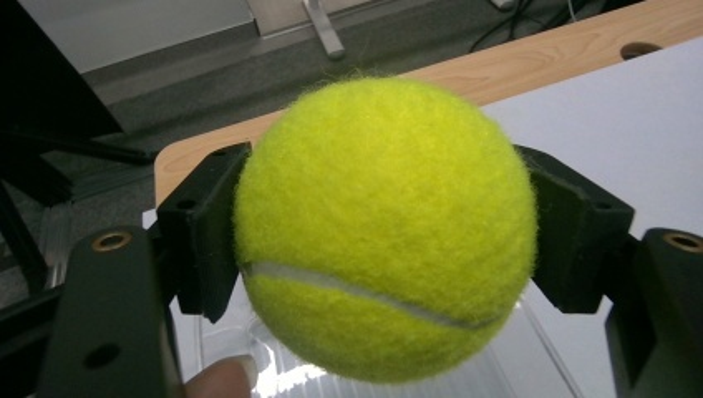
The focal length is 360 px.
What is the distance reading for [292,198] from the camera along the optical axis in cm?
7.1

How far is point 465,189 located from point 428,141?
0.011m

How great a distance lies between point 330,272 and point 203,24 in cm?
177.1

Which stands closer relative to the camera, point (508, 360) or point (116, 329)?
point (116, 329)

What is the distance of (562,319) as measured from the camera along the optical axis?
0.234 m

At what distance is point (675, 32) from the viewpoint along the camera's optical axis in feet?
1.377

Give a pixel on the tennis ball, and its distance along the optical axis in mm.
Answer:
[382,226], 65 mm

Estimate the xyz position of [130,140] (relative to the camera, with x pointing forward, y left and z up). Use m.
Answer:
(1.313, 0.808, 0.215)

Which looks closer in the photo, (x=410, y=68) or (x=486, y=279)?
(x=486, y=279)

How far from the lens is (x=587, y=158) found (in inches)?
12.04

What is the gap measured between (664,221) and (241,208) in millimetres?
321

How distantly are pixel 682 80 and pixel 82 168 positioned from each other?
156.0 cm

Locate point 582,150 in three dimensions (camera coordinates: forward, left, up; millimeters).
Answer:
(312, -204, 42)

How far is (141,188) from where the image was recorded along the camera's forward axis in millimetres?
1197

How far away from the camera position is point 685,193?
0.280 m

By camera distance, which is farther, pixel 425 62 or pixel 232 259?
pixel 425 62

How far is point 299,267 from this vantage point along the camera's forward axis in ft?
0.231

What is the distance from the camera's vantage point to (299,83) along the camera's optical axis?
1.411 m
